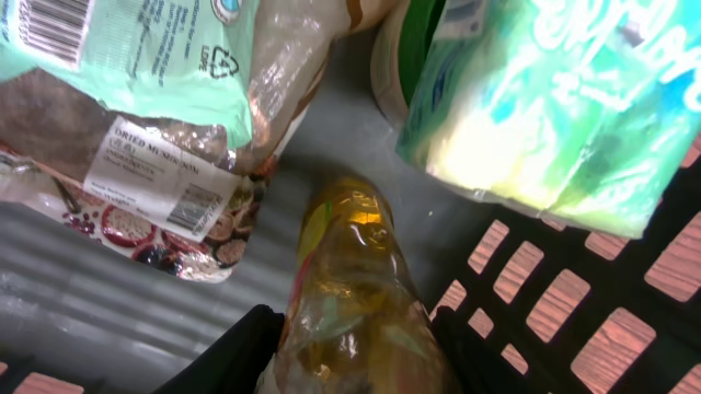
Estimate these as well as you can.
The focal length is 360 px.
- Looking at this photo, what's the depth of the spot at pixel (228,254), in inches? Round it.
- roughly 7 inches
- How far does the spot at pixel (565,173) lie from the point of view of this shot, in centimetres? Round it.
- roughly 7 centimetres
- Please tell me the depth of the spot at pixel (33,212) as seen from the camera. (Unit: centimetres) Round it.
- roughly 17 centimetres
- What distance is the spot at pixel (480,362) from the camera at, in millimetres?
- roughly 64 millimetres
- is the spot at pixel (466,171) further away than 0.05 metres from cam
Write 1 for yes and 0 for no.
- 1
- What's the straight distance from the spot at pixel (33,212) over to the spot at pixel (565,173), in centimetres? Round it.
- roughly 22 centimetres
